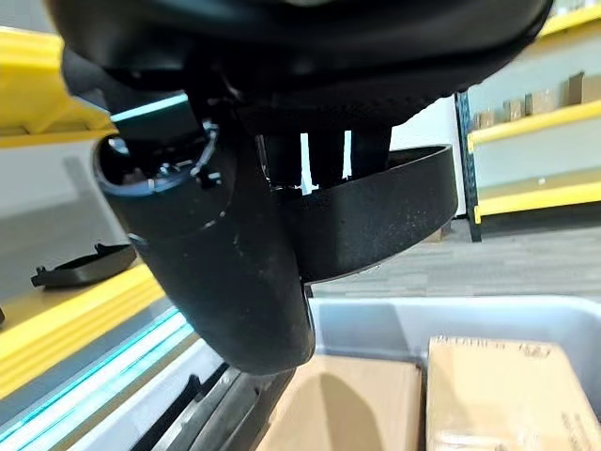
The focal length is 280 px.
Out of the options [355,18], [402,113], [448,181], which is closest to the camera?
[355,18]

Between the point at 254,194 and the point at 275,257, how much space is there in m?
0.02

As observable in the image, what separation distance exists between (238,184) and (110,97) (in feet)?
0.09

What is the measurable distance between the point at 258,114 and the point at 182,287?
1.72 inches

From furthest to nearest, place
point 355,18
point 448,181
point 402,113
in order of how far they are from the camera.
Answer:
point 448,181 → point 402,113 → point 355,18

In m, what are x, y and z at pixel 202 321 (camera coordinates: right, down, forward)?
(-0.025, 0.023, 0.073)

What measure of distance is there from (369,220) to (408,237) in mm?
13

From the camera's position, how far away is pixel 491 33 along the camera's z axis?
46mm

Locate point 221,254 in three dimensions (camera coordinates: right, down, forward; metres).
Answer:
(-0.017, 0.004, 0.063)

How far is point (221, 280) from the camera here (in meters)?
0.07

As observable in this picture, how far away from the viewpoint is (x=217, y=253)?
6.3 cm

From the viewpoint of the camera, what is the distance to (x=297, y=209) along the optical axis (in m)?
0.08

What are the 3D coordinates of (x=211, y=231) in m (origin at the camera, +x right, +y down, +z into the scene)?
(-0.019, -0.001, 0.060)

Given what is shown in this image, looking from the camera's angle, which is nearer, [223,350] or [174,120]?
[174,120]

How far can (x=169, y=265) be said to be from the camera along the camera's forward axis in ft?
0.21

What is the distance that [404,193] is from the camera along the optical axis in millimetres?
81

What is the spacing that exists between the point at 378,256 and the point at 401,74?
4.4 cm

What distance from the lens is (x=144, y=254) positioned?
6.3 centimetres

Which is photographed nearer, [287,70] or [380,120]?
[287,70]

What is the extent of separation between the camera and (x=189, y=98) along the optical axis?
0.173 ft

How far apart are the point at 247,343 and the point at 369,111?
0.07 m

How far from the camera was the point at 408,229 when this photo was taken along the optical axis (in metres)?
0.08
